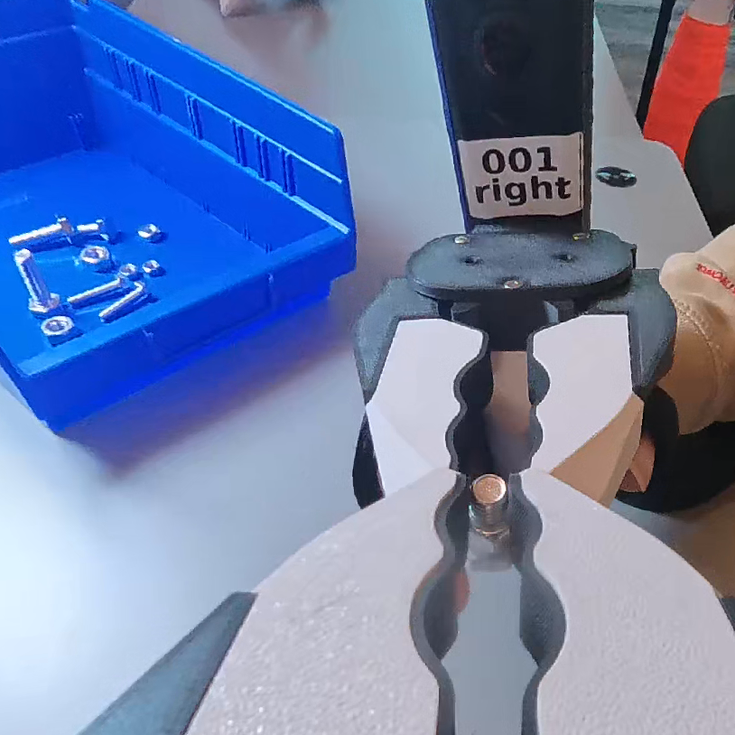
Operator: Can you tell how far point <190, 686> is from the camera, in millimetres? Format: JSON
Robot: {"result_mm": 80}
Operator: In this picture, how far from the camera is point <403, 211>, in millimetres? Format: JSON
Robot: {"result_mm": 596}
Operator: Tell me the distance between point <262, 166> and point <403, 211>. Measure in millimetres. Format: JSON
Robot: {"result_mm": 126}
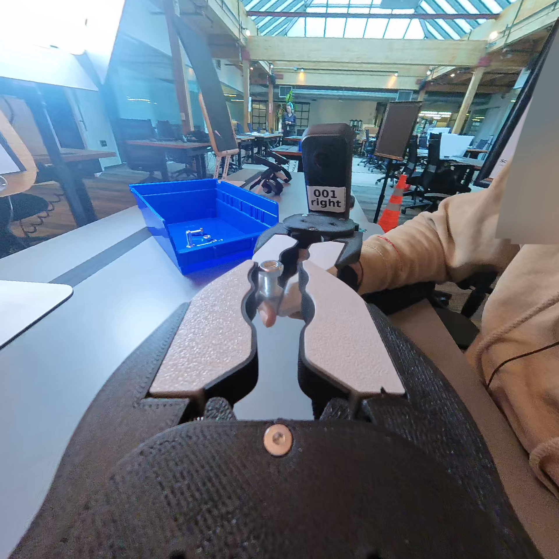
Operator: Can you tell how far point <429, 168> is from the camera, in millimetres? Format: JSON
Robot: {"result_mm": 2989}
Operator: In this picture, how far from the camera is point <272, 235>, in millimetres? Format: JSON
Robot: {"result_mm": 225}
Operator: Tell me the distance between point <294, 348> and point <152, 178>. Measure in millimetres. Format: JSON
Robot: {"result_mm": 4538}
